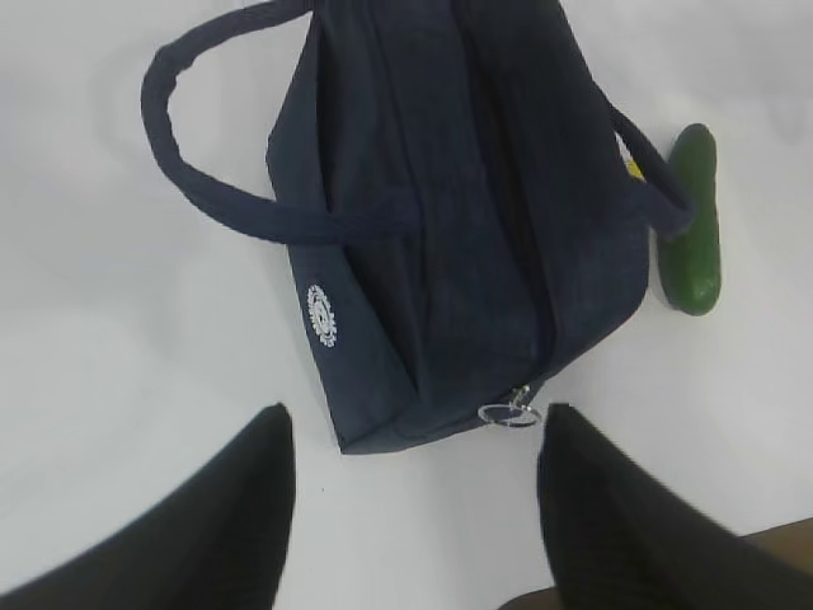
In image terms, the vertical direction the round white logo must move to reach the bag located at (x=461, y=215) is up.
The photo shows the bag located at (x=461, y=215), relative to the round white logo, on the right.
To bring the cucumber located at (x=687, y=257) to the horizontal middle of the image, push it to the left.
